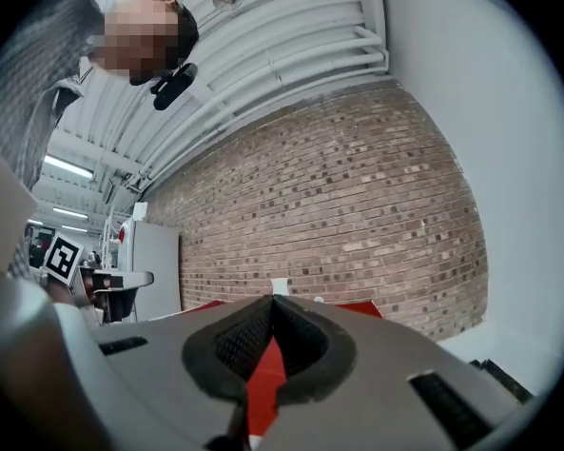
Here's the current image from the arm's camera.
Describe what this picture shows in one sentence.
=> A wide-angle view from a robot's gripper shows its grey and black parts up close, with a large wall, a white ceiling with pipes, a person with a blurred face at the upper left, and some equipment on the left.
How far from the camera would you say the point at (281, 285) is (m)? Format: JSON
=> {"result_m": 0.624}
Measured from the camera, is pixel (303, 229) farther than pixel (231, 266)? Format: JSON
=> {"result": false}
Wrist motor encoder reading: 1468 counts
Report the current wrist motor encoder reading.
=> 1468 counts
How far away from the viewer does pixel (253, 291) sit (m)? Format: JSON
=> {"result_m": 1.016}
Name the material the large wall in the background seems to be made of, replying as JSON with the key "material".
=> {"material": "brick"}
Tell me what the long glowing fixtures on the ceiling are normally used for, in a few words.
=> Lighting the room
